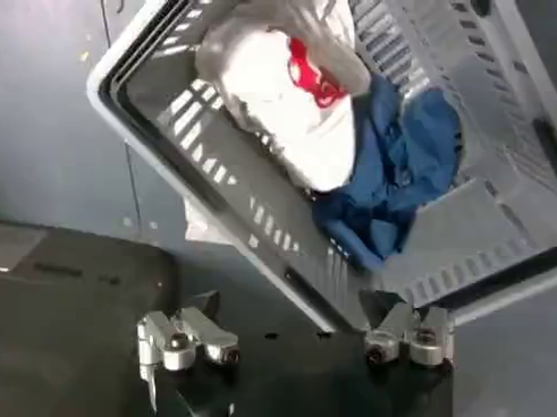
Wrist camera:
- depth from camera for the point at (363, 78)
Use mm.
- About 366 mm.
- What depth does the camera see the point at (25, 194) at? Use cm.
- About 49.9 cm.
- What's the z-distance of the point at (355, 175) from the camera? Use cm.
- About 40.7 cm.
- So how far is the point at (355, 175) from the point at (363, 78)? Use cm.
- About 9.9 cm.
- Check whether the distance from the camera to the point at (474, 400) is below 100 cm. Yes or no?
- Yes.
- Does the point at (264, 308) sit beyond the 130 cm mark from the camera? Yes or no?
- No.
